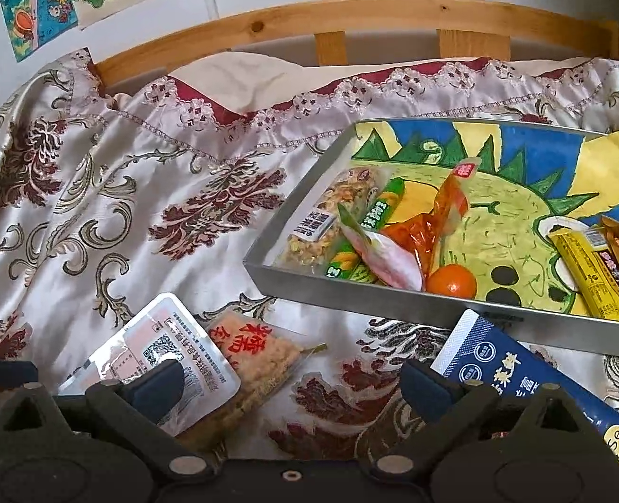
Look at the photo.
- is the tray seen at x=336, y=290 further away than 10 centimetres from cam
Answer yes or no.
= Yes
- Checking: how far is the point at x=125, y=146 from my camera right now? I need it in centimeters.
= 42.1
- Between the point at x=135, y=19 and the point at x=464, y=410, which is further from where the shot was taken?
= point at x=135, y=19
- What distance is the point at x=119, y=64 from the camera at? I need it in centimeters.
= 52.7
